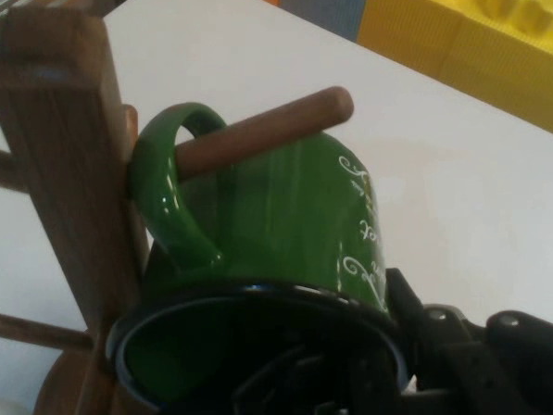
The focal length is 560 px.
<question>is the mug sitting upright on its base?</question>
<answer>No, it's hanging by its handle from a wooden peg.</answer>
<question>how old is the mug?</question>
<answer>Can't tell from the photo.</answer>
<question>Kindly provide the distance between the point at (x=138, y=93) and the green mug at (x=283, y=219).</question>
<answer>Close to 17.0 inches.</answer>
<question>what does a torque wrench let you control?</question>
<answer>It lets you control how tightly a bolt or nut is turned.</answer>
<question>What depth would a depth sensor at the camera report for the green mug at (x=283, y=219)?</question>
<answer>Close to 5.8 inches.</answer>
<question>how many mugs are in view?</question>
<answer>There is one mug.</answer>
